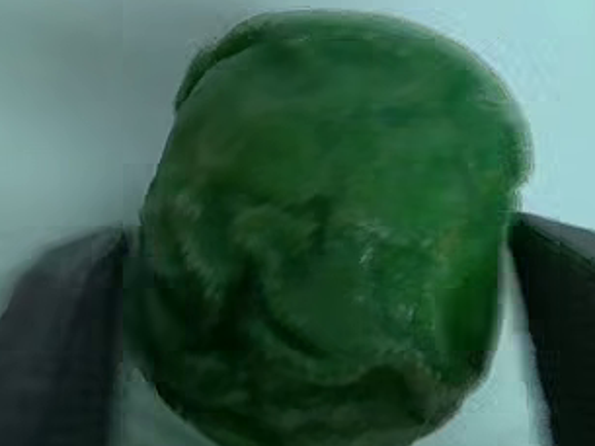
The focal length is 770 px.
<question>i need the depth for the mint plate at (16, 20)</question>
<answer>About 14.8 cm from the camera.</answer>
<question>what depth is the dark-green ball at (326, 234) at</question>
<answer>Roughly 8.1 cm from the viewpoint.</answer>
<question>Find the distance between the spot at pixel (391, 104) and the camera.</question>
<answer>Close to 9.0 cm.</answer>
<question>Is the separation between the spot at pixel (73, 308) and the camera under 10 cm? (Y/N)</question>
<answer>Y</answer>
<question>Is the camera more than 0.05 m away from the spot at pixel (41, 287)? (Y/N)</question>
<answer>Y</answer>
